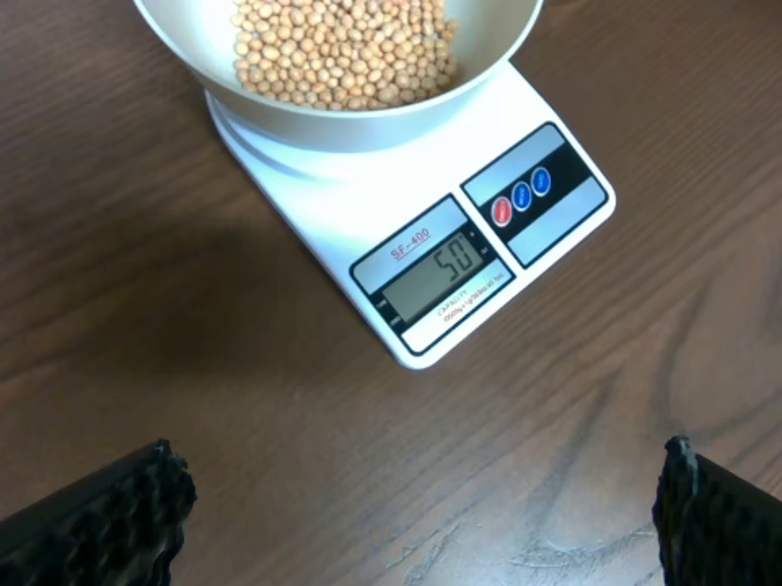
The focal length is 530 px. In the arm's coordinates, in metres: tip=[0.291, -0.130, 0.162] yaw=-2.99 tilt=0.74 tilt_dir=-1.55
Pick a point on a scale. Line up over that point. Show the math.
Scale: pixel (435, 220)
Where the gripper would land: (382, 457)
Error right in the picture ≈ 0.023 m
Error up in the picture ≈ 0.116 m
Picture right, in the arm's axes = (cos(yaw), sin(yaw)) = (cos(-2.99), sin(-2.99)) = (-0.989, -0.151)
Picture up, in the arm's axes = (-sin(yaw), cos(yaw)) = (0.151, -0.989)
Move = error right · picture right + error up · picture up = 0.023 · (-0.989, -0.151) + 0.116 · (0.151, -0.989) = (-0.005, -0.118) m
Target = tip + move = (0.291, -0.130) + (-0.005, -0.118) = (0.286, -0.248) m
Distance to move = √((-0.005)² + (-0.118)²) = 0.118 m
Lined up before the move (within 0.02 m)? 0.118 ≥ 0.02, so no
